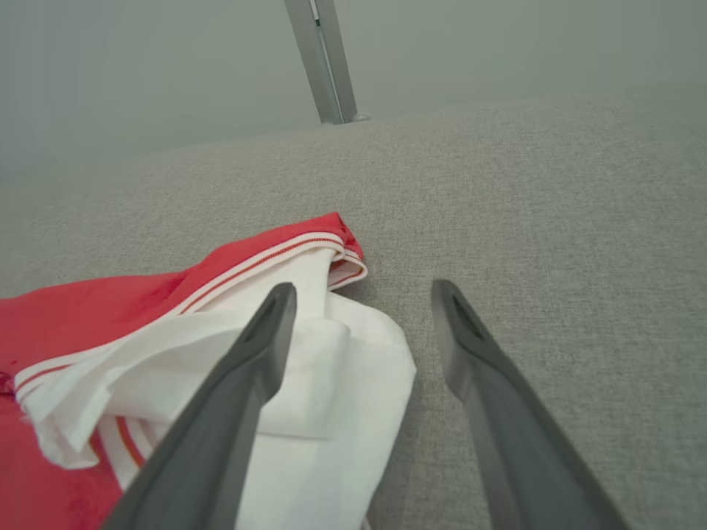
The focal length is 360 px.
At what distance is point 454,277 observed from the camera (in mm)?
181

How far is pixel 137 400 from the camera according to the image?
5.11 inches

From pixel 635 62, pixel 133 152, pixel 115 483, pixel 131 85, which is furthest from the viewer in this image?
pixel 133 152

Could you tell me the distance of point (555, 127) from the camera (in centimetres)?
26.7

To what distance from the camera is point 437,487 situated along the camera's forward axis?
12.3 cm

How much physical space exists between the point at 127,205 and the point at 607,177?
1.199 feet

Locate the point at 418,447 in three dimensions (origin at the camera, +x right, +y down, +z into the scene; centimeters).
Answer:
(2.4, 6.7, 13.3)

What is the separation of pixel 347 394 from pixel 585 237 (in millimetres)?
146

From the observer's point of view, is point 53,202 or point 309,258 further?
point 53,202

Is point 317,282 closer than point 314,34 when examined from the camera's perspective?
Yes

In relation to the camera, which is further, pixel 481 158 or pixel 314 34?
pixel 314 34

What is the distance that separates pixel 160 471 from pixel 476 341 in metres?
0.067

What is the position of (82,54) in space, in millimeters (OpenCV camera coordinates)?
(-518, -402, 663)

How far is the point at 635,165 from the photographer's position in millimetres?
216

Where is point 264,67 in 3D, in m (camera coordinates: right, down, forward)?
(-0.158, -0.352, 0.637)

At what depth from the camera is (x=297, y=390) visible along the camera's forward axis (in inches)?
4.67

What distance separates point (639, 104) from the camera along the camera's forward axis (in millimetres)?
275

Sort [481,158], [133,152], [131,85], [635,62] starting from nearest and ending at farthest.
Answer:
[481,158] → [635,62] → [131,85] → [133,152]

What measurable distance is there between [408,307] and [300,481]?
90 mm

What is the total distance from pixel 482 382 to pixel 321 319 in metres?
0.069

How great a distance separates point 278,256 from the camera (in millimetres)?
165

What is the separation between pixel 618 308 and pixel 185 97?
78.1 cm

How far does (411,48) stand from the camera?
1.937ft
